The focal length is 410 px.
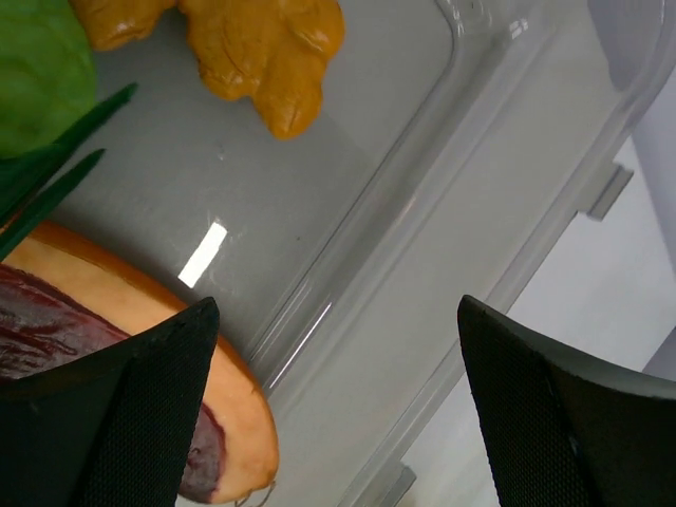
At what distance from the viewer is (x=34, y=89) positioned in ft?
0.401

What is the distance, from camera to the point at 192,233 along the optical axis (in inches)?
8.77

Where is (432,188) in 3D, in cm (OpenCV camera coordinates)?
(6.7, -4.3, 29.3)

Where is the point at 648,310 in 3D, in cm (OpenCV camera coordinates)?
(44.9, 9.0, 58.9)

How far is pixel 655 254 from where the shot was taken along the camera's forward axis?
1.743ft

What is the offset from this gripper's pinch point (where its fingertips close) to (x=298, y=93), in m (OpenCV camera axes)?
(-0.016, -0.089, 0.041)

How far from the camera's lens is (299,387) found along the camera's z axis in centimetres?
30.4

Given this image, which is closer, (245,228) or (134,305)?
(134,305)

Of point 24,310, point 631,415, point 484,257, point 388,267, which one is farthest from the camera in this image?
point 484,257

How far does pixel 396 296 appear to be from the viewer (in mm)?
317

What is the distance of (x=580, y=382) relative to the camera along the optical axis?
0.243ft

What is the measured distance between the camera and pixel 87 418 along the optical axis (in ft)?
0.238

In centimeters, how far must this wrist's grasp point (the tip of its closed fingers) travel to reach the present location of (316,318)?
14.0

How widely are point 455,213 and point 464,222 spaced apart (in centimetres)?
1.4

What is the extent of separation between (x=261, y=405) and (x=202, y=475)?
0.056 metres

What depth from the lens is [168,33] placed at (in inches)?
7.28

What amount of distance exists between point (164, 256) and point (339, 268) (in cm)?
11.1

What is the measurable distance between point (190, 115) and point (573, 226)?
37.9 centimetres

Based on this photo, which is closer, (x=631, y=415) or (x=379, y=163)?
(x=631, y=415)

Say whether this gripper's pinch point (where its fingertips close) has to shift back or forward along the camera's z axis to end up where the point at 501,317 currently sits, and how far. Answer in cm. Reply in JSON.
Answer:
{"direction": "back", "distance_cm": 2.8}

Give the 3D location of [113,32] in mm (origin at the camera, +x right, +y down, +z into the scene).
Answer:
(-82, -79, 152)

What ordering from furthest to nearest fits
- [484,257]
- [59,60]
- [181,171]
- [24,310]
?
[484,257] → [181,171] → [24,310] → [59,60]

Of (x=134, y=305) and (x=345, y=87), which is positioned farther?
(x=345, y=87)

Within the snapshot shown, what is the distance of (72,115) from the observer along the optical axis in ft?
0.445

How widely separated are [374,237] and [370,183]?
39mm

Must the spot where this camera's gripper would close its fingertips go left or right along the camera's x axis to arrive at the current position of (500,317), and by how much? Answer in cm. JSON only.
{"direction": "right", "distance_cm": 5.0}

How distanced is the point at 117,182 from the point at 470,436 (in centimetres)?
44.6
